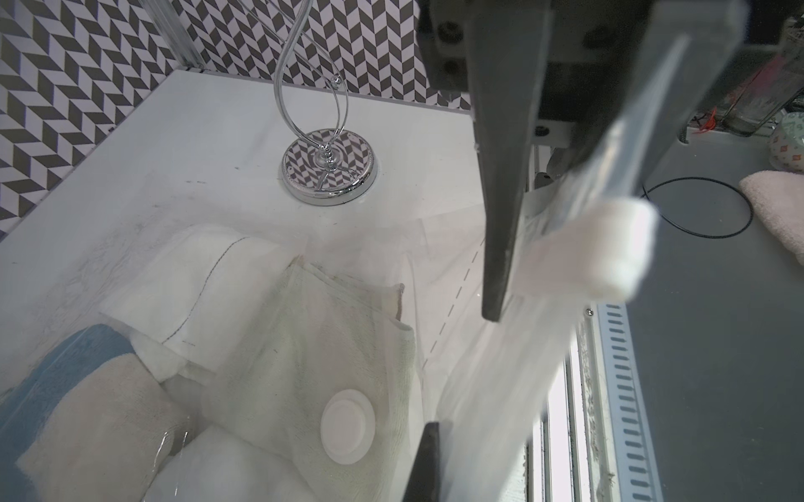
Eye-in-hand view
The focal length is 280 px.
The gap between the jaw tips and the white towel at pixel 264,394 is about 25.3 centimeters.
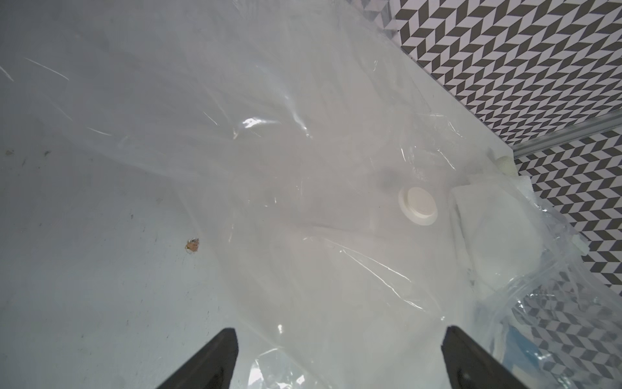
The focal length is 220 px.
The gap between the jaw tips and the round white valve cap is about 33.1 centimeters.
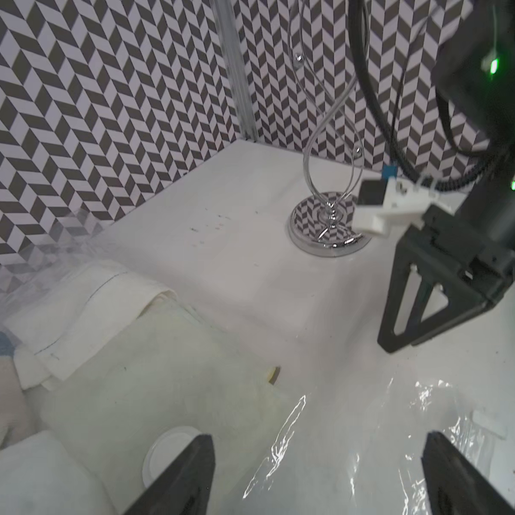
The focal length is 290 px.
The gap between the jaw tips and the white towel at pixel 64,328 is about 39.0 centimeters.
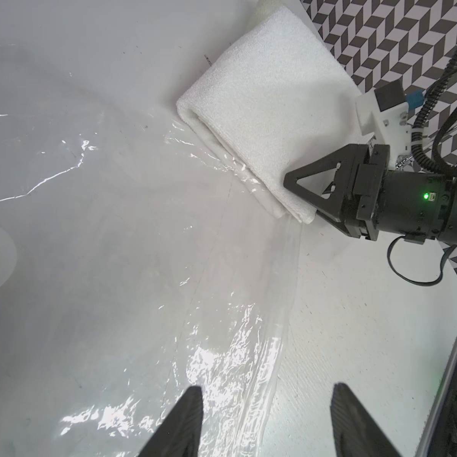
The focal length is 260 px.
The gap between the jaw tips and the white towel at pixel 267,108 is about 28.2 centimeters.
